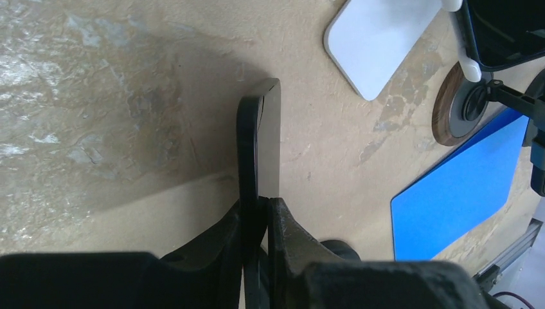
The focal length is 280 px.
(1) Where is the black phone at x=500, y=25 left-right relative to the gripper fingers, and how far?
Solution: Right: 11.6 cm.
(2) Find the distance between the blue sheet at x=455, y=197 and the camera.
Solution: 33.9 cm.
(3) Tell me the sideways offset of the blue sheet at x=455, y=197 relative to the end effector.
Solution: Right: 22.9 cm.
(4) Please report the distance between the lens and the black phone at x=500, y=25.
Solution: 13.2 cm.
